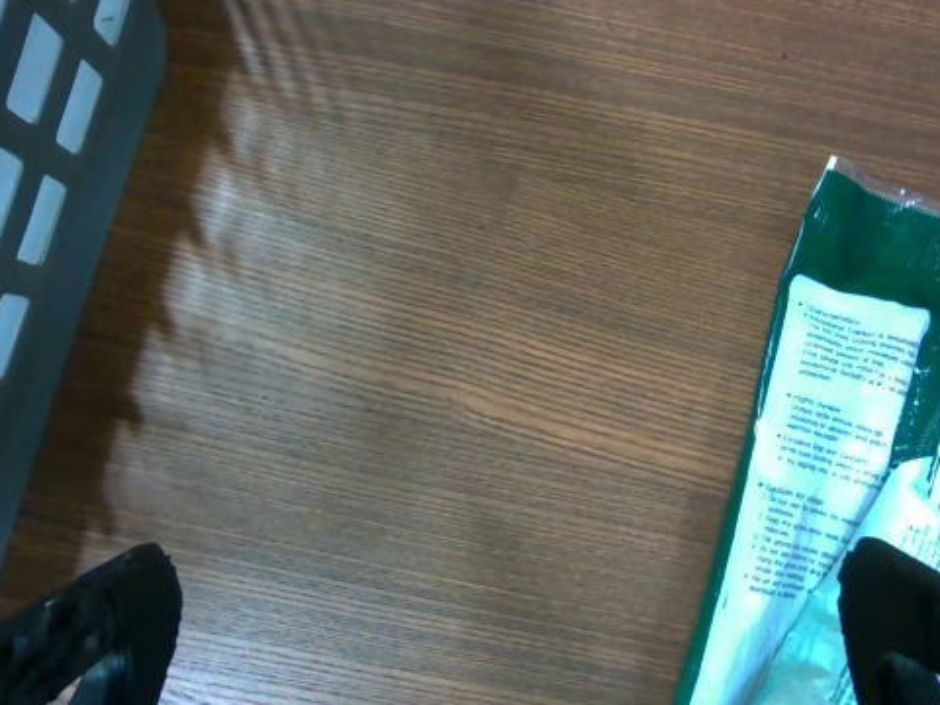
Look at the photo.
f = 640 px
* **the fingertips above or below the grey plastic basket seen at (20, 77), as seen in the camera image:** below
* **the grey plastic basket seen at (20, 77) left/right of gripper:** left
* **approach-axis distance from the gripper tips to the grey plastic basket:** 4 inches
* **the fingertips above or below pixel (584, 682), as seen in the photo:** above
